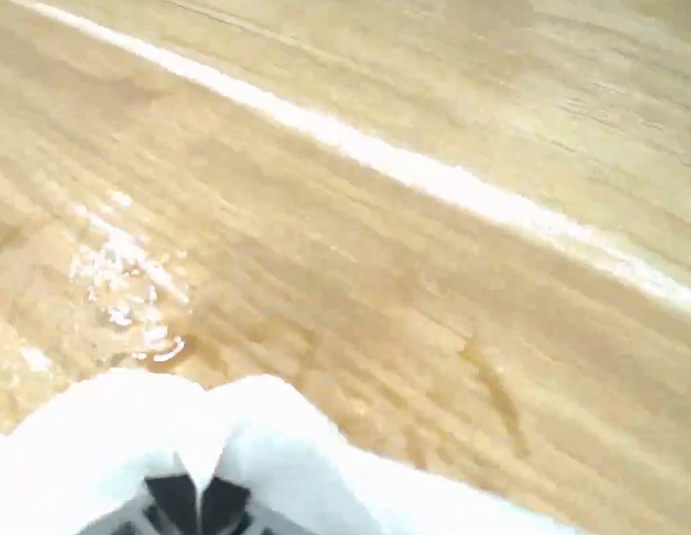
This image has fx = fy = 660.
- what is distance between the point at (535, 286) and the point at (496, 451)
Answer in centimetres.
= 3.9
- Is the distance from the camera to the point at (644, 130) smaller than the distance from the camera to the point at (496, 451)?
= no
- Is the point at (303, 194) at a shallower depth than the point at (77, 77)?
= yes
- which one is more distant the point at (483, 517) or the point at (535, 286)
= point at (535, 286)
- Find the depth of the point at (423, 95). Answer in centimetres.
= 18.5
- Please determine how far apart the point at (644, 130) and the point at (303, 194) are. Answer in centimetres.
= 8.8
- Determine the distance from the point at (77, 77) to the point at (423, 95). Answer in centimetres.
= 10.6
